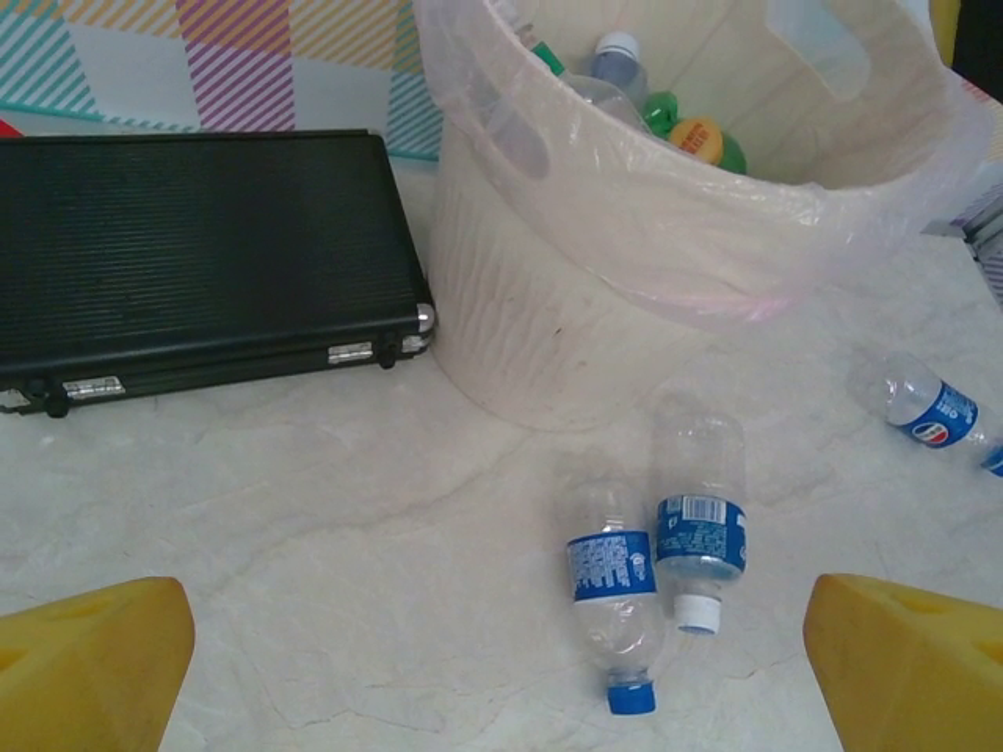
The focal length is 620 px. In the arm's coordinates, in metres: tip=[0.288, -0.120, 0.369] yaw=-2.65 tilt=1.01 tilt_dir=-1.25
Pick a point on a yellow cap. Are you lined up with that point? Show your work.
Yellow cap: pixel (698, 137)
Where the gripper would land if lowered straight down: (356, 712)
Error right in the image: about 0.142 m
Error up in the image: about 0.268 m
Image right, in the arm's axes = (cos(yaw), sin(yaw)) = (cos(-2.65), sin(-2.65)) = (-0.882, -0.472)
Image up, in the arm's axes = (-sin(yaw), cos(yaw)) = (0.472, -0.882)
Move = error right * image right + error up * image up = 0.142 * (-0.882, -0.472) + 0.268 * (0.472, -0.882) = (0.001, -0.303) m
Target = tip + move = (0.288, -0.120) + (0.001, -0.303) = (0.289, -0.423) m
Distance to move = sqrt(0.001^2 + (-0.303)^2) = 0.303 m
Lined up (within 0.02 m)? 0.303 >= 0.02, so no
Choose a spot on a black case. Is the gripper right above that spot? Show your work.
Black case: pixel (173, 262)
Where the gripper would land if lowered straight down: (356, 712)
Error right in the image: about -0.159 m
Error up in the image: about 0.276 m
Image right, in the arm's axes = (cos(yaw), sin(yaw)) = (cos(-2.65), sin(-2.65)) = (-0.882, -0.472)
Image up, in the arm's axes = (-sin(yaw), cos(yaw)) = (0.472, -0.882)
Move = error right * image right + error up * image up = -0.159 * (-0.882, -0.472) + 0.276 * (0.472, -0.882) = (0.271, -0.168) m
Target = tip + move = (0.288, -0.120) + (0.271, -0.168) = (0.559, -0.288) m
Distance to move = sqrt(0.271^2 + (-0.168)^2) = 0.319 m
Lined up (within 0.02 m)? 0.319 >= 0.02, so no
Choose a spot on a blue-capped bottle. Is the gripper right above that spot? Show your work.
Blue-capped bottle: pixel (618, 607)
Where the gripper would land if lowered straight down: (356, 712)
Error right in the image: about 0.160 m
Error up in the image: about 0.059 m
Image right, in the arm's axes = (cos(yaw), sin(yaw)) = (cos(-2.65), sin(-2.65)) = (-0.882, -0.472)
Image up, in the arm's axes = (-sin(yaw), cos(yaw)) = (0.472, -0.882)
Move = error right * image right + error up * image up = 0.160 * (-0.882, -0.472) + 0.059 * (0.472, -0.882) = (-0.113, -0.128) m
Target = tip + move = (0.288, -0.120) + (-0.113, -0.128) = (0.175, -0.248) m
Distance to move = sqrt((-0.113)^2 + (-0.128)^2) = 0.171 m
Lined up (within 0.02 m)? 0.171 >= 0.02, so no
